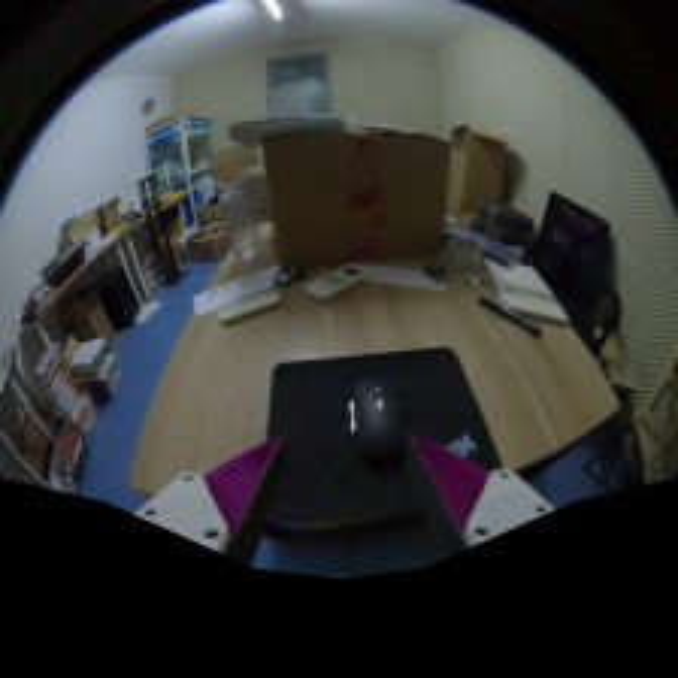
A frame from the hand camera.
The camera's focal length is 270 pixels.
Estimate depth: the mouse. Report lengths in millimeters. Answer in JSON.

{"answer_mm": 239}

Judging by the image, how wide do you think the mouse is in millimeters? Answer in JSON.

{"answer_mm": 48}

